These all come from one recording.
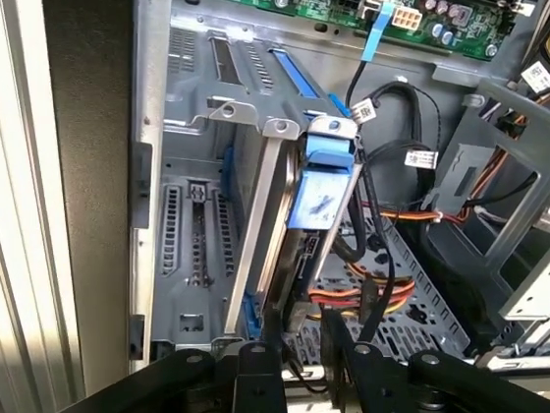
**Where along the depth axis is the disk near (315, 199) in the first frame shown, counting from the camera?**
15.1 cm

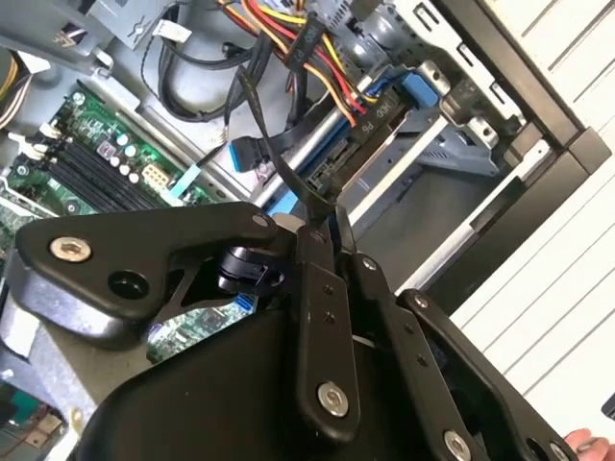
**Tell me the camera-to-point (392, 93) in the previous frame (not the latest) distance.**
30.2 cm

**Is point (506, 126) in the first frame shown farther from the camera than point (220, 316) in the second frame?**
No

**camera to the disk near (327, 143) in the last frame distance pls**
18.2 cm

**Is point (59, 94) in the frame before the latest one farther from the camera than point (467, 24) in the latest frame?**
No

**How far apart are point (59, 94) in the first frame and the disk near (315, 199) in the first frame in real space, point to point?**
9.2 cm

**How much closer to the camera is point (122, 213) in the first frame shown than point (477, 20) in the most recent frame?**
3.2 cm

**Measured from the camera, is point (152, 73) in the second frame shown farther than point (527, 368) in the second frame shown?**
No

